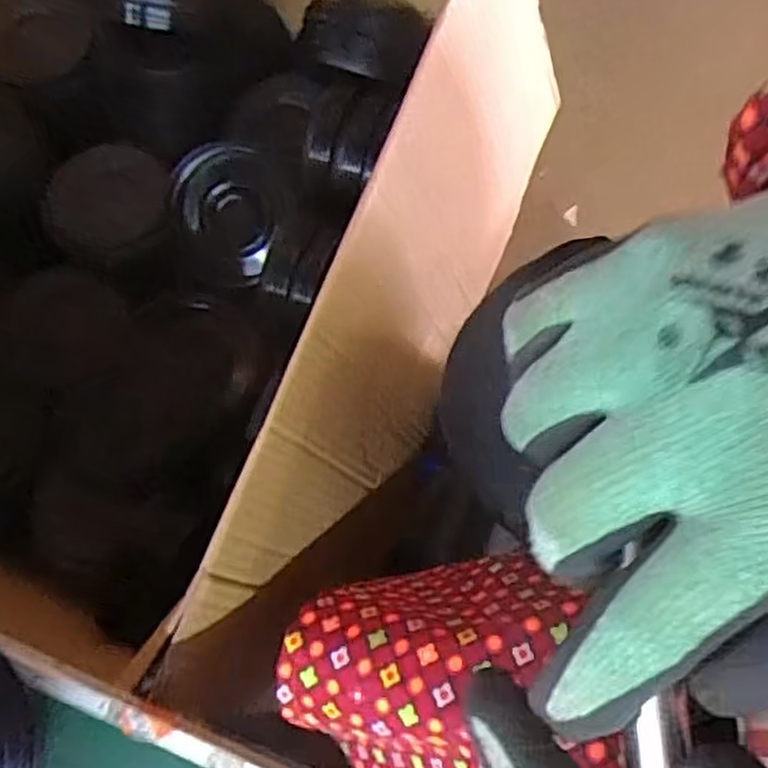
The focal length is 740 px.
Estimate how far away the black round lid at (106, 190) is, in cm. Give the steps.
Endpoints: (46, 189), (169, 189)
Real size ≈ 11.1 cm
Size in pixels = 169 - 46 = 123 px
Depth = focal length · real size / size in pixels = 740 · 11.1 / 123 = 66.8 cm
